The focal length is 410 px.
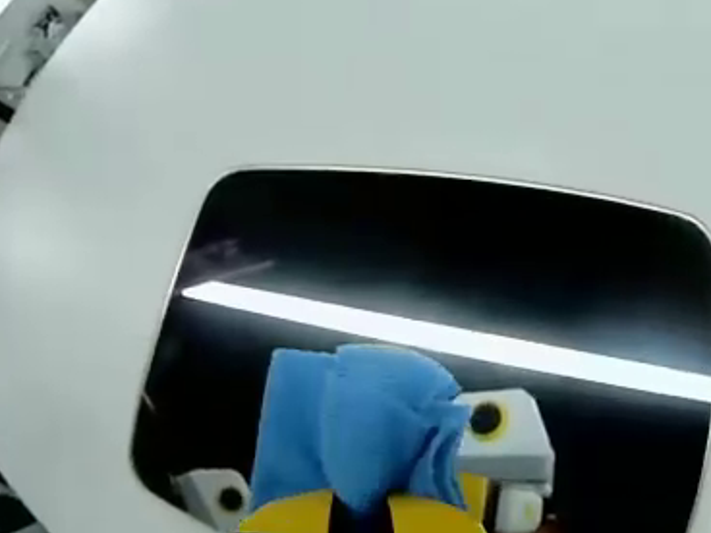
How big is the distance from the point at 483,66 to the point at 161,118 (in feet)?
0.685

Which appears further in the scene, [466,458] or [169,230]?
[169,230]

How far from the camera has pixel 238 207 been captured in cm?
18.5

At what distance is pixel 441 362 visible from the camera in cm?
13.3

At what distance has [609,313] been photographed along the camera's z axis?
12.0cm

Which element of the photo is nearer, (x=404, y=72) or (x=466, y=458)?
(x=466, y=458)

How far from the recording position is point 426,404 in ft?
0.346

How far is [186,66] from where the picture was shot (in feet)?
0.869

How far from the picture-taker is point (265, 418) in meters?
0.127

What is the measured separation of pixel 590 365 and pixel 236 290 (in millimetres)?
141

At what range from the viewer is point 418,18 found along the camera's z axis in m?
0.207

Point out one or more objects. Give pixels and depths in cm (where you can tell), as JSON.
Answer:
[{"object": "white table", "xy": [472, 53], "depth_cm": 18.5}, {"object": "mirror", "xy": [472, 294]}, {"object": "blue cloth", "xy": [346, 429], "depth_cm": 10.2}]

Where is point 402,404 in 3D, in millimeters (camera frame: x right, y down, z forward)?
(13, 37, 104)

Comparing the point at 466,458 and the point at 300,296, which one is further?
the point at 300,296

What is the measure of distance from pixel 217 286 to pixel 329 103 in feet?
0.354

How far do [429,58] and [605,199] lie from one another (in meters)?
0.115

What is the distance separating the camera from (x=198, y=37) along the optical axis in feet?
0.918

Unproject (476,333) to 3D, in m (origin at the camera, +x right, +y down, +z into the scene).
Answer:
(0.041, 0.022, 0.133)
